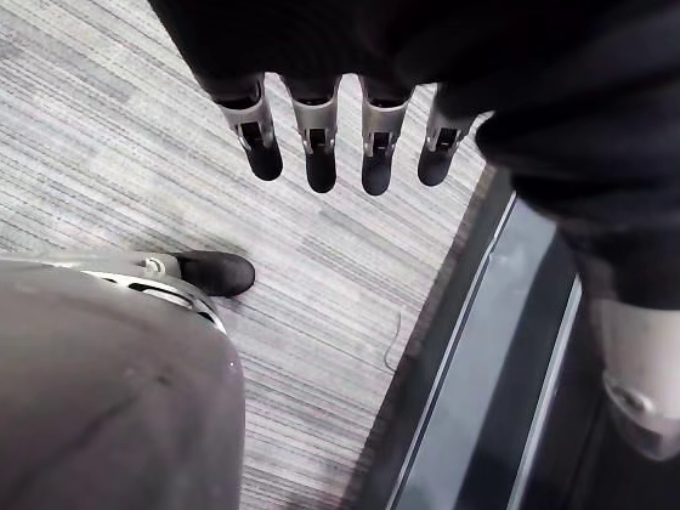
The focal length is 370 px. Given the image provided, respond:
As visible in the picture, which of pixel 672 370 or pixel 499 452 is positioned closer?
pixel 672 370

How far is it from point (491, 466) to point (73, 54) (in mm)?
805

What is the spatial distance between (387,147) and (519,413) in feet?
1.664

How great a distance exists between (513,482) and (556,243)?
35.6 centimetres

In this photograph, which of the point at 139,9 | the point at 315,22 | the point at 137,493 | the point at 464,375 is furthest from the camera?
the point at 139,9

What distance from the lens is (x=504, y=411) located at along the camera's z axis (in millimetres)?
505

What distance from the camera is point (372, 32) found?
69 millimetres

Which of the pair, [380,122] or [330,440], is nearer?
[380,122]

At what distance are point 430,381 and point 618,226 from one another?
483 millimetres

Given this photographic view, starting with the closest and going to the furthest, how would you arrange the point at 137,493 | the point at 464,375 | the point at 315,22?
the point at 315,22
the point at 137,493
the point at 464,375

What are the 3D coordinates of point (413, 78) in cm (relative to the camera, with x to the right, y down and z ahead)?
(1.5, -3.6, 7.6)

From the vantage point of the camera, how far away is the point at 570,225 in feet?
0.234

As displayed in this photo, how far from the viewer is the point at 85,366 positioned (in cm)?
13.0

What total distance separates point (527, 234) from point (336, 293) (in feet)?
1.004

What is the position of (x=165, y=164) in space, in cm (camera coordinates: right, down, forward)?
(-24.6, -12.7, 54.8)

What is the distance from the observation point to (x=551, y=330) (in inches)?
20.77

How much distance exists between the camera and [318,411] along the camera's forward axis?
58.2 cm

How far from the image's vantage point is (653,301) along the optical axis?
6.9 centimetres

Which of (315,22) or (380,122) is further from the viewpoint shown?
(380,122)

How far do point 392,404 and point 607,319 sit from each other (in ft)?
1.930

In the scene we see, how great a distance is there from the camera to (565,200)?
6.9cm

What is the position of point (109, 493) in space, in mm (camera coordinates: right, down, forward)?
(-64, 66, 103)

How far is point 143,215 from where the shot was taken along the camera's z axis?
53.8 cm
